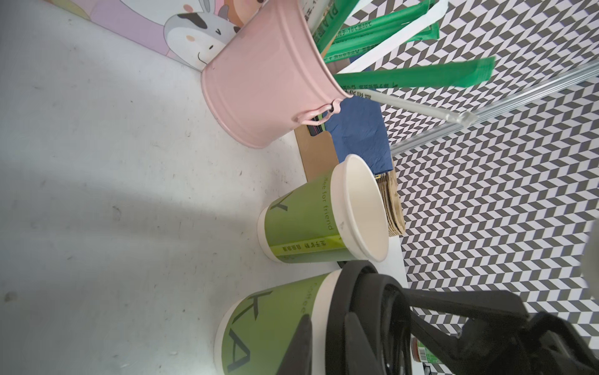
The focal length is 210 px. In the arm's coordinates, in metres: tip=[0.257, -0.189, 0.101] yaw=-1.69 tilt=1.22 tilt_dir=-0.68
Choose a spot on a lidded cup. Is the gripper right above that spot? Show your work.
Lidded cup: at (259, 324)
Going straight down, the gripper lands at: (197, 317)
Offset right in the picture ≈ 0.021 m
Offset up in the picture ≈ -0.005 m
Picture right, in the arm's axes = (cos(yaw), sin(yaw)) = (cos(-1.69), sin(-1.69)) = (-0.119, -0.993)
Picture up, in the arm's axes = (-sin(yaw), cos(yaw)) = (0.993, -0.119)
Move = offset right × picture right + offset up × picture up = 0.021 × (-0.119, -0.993) + (-0.005) × (0.993, -0.119) = (-0.007, -0.020) m
New position = tip + move = (0.257, -0.189) + (-0.007, -0.020) = (0.250, -0.209) m
Distance to move = √((-0.007)² + (-0.020)²) = 0.021 m
Lined up (within 0.02 m)? 0.021 ≥ 0.02, so no
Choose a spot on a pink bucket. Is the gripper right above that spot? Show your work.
Pink bucket: at (269, 84)
Going straight down, the gripper lands at: (197, 317)
Offset right in the picture ≈ -0.014 m, after correcting for the viewing angle (in raw pixels, the point is right of the landing spot)
Offset up in the picture ≈ 0.166 m
Picture right, in the arm's axes = (cos(yaw), sin(yaw)) = (cos(-1.69), sin(-1.69)) = (-0.119, -0.993)
Picture up, in the arm's axes = (-sin(yaw), cos(yaw)) = (0.993, -0.119)
Move = offset right × picture right + offset up × picture up = -0.014 × (-0.119, -0.993) + 0.166 × (0.993, -0.119) = (0.167, -0.006) m
New position = tip + move = (0.257, -0.189) + (0.167, -0.006) = (0.424, -0.195) m
Distance to move = √(0.167² + (-0.006)²) = 0.167 m
Lined up (within 0.02 m)? 0.167 ≥ 0.02, so no
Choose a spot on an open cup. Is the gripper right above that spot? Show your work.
Open cup: at (304, 220)
Going straight down, the gripper lands at: (197, 317)
Offset right in the picture ≈ 0.047 m
Offset up in the picture ≈ 0.070 m
Picture right, in the arm's axes = (cos(yaw), sin(yaw)) = (cos(-1.69), sin(-1.69)) = (-0.119, -0.993)
Picture up, in the arm's axes = (-sin(yaw), cos(yaw)) = (0.993, -0.119)
Move = offset right × picture right + offset up × picture up = 0.047 × (-0.119, -0.993) + 0.070 × (0.993, -0.119) = (0.064, -0.055) m
New position = tip + move = (0.257, -0.189) + (0.064, -0.055) = (0.321, -0.244) m
Distance to move = √(0.064² + (-0.055)²) = 0.084 m
Lined up (within 0.02 m)? 0.084 ≥ 0.02, so no
